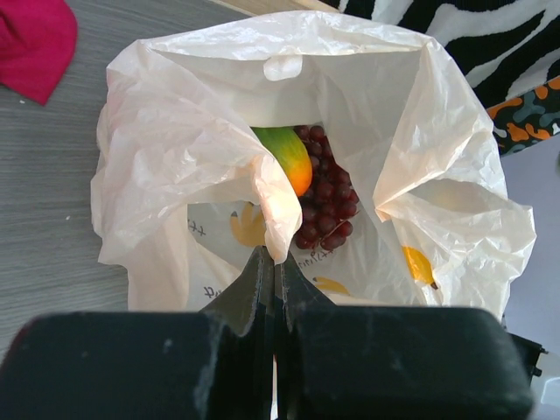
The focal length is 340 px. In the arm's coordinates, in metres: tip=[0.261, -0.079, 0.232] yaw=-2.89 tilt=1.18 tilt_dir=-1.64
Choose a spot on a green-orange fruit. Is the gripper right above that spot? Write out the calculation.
Green-orange fruit: pixel (286, 157)
Spot straight below the gripper: (133, 267)
Error right in the picture: about 0.140 m
Error up in the picture: about 0.122 m
Picture right, in the arm's axes = (cos(yaw), sin(yaw)) = (cos(-2.89), sin(-2.89)) = (-0.969, -0.249)
Picture up, in the arm's axes = (-sin(yaw), cos(yaw)) = (0.249, -0.969)
Move = error right * picture right + error up * picture up = 0.140 * (-0.969, -0.249) + 0.122 * (0.249, -0.969) = (-0.105, -0.153) m
New position = tip + move = (0.261, -0.079) + (-0.105, -0.153) = (0.156, -0.232) m
Length of the move = sqrt((-0.105)^2 + (-0.153)^2) = 0.186 m
Lined up (within 0.02 m)? 0.186 >= 0.02, so no
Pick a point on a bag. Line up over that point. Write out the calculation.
Bag: pixel (176, 131)
Spot straight below the gripper: (133, 267)
Error right in the picture: about -0.036 m, after correcting for the viewing angle (in raw pixels, the point is right of the landing spot)
Error up in the picture: about 0.057 m
Picture right, in the arm's axes = (cos(yaw), sin(yaw)) = (cos(-2.89), sin(-2.89)) = (-0.969, -0.249)
Picture up, in the arm's axes = (-sin(yaw), cos(yaw)) = (0.249, -0.969)
Move = error right * picture right + error up * picture up = -0.036 * (-0.969, -0.249) + 0.057 * (0.249, -0.969) = (0.049, -0.046) m
New position = tip + move = (0.261, -0.079) + (0.049, -0.046) = (0.310, -0.125) m
Length of the move = sqrt(0.049^2 + (-0.046)^2) = 0.067 m
Lined up to begin with (within 0.02 m)? 0.067 >= 0.02, so no
